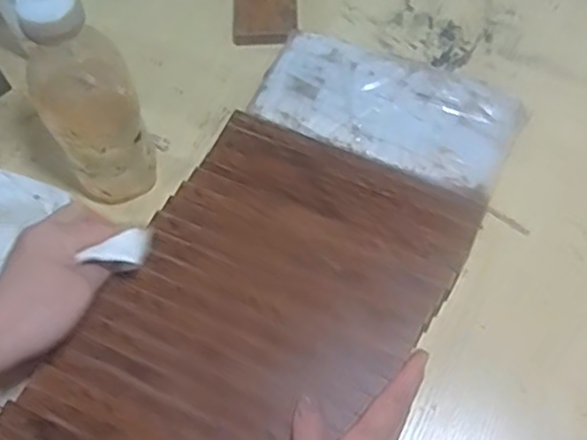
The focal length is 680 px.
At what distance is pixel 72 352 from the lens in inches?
18.49

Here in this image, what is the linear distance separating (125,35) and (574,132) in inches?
16.79

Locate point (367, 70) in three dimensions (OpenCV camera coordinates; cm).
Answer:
(6.1, -12.5, 56.7)

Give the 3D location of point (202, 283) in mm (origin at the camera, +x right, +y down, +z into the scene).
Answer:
(-66, 46, 492)

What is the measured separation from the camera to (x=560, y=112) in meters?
0.611

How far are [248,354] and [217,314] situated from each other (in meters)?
0.038

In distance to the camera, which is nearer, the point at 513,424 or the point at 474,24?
the point at 513,424

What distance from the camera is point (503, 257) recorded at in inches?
21.75

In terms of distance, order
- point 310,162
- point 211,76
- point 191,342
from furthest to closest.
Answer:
point 211,76 → point 310,162 → point 191,342

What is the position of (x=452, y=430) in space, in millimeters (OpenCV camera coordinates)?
(116, 155, 494)

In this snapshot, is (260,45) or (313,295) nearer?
(313,295)

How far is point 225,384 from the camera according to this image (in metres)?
0.459

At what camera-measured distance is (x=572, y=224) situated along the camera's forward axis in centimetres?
56.5

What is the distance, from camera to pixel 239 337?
47.4cm

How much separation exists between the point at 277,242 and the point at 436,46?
0.286 m

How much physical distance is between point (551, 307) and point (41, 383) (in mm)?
388

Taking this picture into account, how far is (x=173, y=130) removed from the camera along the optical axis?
62.5 cm

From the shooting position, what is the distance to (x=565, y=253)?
0.556 m

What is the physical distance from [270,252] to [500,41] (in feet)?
1.089

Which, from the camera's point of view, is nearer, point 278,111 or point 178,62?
point 278,111

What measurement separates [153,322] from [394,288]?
0.174m

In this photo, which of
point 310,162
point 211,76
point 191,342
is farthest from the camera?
point 211,76

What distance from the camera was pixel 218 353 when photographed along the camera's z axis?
46.9cm
